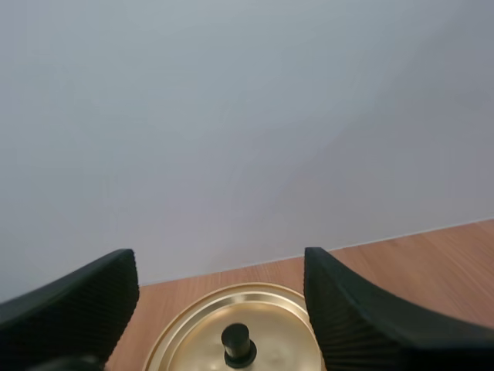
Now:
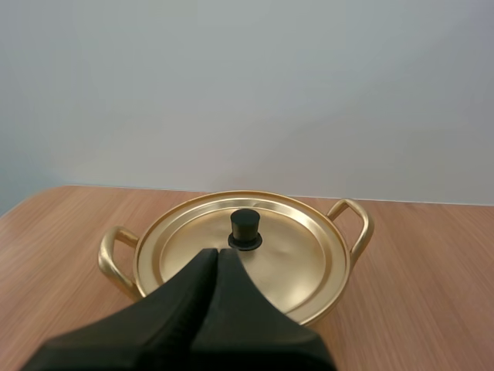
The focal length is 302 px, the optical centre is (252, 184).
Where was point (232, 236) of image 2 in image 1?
[227, 353]
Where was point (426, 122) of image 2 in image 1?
[385, 167]
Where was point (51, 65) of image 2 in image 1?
[21, 198]
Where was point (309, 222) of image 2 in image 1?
[298, 309]
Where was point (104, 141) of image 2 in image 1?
[87, 253]
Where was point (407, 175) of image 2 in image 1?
[382, 215]
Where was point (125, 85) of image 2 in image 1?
[96, 200]
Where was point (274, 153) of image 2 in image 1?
[253, 227]
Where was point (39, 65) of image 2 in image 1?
[10, 201]
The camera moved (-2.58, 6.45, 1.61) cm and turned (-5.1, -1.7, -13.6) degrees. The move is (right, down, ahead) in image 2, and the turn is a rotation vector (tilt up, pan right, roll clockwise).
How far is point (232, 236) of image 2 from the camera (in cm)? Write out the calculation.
In image 1: (227, 353)
Lens distortion: small
Corrected for the turn = (227, 353) rotated by (5.1, 1.7, 13.6) degrees = (203, 310)
Disparity in y = 310 − 236 = 74 px
Pixels from centre = 310 − 184 = 126 px
Depth = (focal length × move down − pixels from centre × move ahead) ÷ disparity = (302 × 6.45 − 126 × 1.61) ÷ 74 = (1947.9 − 202.86) ÷ 74 = 1745.04 ÷ 74 = 23.6 cm
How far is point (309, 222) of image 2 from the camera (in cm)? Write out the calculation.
In image 1: (298, 309)
Lens distortion: small
Corrected for the turn = (298, 309) rotated by (5.1, 1.7, 13.6) degrees = (279, 287)
Disparity in y = 287 − 222 = 65 px
Pixels from centre = 287 − 184 = 103 px
Depth = (focal length × move down − pixels from centre × move ahead) ÷ disparity = (302 × 6.45 − 103 × 1.61) ÷ 65 = (1947.9 − 165.83) ÷ 65 = 1782.07 ÷ 65 = 27.4 cm
